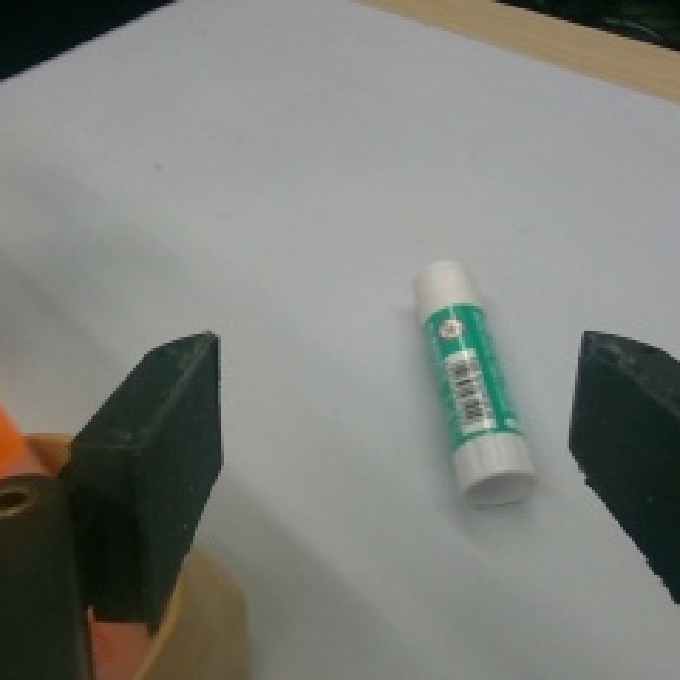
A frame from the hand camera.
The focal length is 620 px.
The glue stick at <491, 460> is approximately 2.2 cm in width.
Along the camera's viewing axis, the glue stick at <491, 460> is 19.2 cm out.
